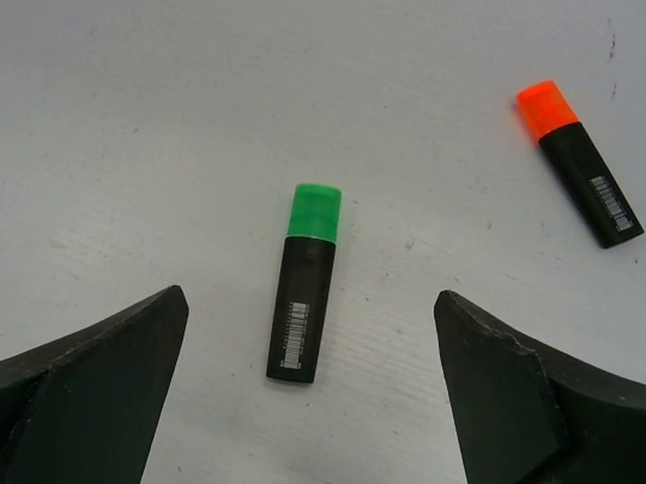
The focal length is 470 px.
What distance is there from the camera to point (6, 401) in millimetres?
69

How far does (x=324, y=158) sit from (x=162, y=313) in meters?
0.171

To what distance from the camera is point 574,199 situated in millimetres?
262

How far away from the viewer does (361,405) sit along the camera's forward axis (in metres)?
0.231

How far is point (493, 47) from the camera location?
0.308m

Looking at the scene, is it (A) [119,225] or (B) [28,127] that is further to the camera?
(B) [28,127]

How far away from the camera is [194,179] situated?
0.912 ft

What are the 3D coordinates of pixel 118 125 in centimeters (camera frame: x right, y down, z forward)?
(-12.7, -7.3, 29.3)

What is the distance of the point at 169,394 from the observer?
235 mm

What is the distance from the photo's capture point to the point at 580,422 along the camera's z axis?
66 mm

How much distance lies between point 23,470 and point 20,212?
0.802 feet

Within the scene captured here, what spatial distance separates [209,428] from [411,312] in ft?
0.387

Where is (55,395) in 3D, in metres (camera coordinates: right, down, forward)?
(-0.046, 0.027, 0.081)

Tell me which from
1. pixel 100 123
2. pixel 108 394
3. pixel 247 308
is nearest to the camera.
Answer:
pixel 108 394

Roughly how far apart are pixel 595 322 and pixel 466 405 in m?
0.165

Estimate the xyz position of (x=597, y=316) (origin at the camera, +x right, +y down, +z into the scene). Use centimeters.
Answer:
(14.5, 4.0, 24.4)

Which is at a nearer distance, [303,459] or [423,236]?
[303,459]

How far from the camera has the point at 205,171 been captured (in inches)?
11.00

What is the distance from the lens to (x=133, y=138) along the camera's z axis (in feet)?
0.948

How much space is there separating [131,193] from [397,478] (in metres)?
0.212

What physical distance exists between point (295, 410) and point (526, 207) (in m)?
0.170

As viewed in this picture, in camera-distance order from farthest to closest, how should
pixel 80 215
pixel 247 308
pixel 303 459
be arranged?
pixel 80 215 > pixel 247 308 > pixel 303 459

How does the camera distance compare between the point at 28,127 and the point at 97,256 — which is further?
the point at 28,127
